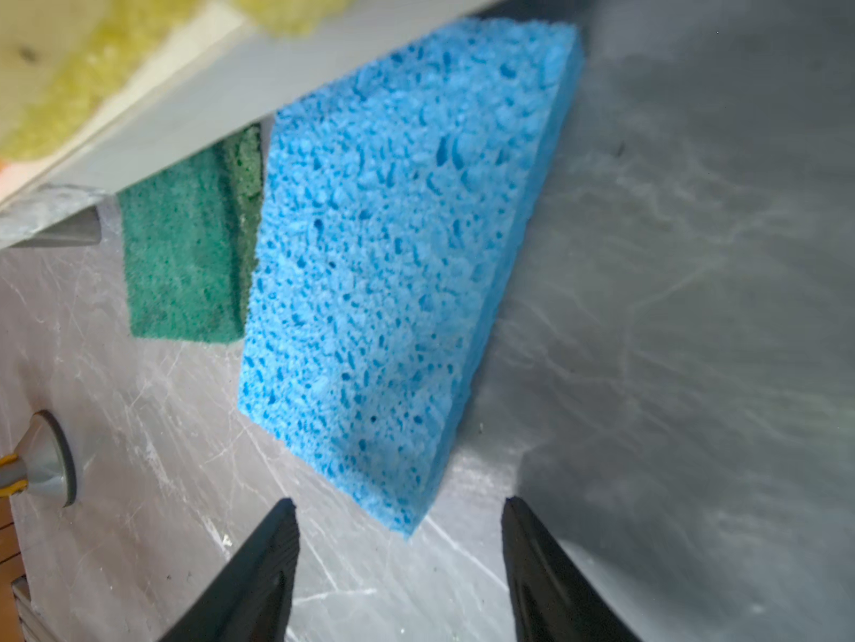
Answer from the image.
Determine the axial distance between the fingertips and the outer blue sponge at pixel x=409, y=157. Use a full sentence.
The forward distance from the fingertips along the approach axis to the outer blue sponge at pixel x=409, y=157 is 3.0 cm.
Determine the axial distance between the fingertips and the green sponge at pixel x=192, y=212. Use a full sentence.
The forward distance from the fingertips along the approach axis to the green sponge at pixel x=192, y=212 is 6.6 cm.
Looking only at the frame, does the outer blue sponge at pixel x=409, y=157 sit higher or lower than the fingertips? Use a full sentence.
In the frame, the outer blue sponge at pixel x=409, y=157 appears higher than the fingertips.
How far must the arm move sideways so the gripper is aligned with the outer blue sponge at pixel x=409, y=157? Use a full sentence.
For the fingers to line up with the outer blue sponge at pixel x=409, y=157, the hand should shift 0.4 cm right.
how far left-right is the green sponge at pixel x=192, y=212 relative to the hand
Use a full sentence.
Relative to the jaws, the side-to-side position of the green sponge at pixel x=192, y=212 is 7.0 cm left.
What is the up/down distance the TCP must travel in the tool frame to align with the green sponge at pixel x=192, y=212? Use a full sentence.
Relative to where the jaws point in the wrist view, the green sponge at pixel x=192, y=212 is 6.0 cm up.
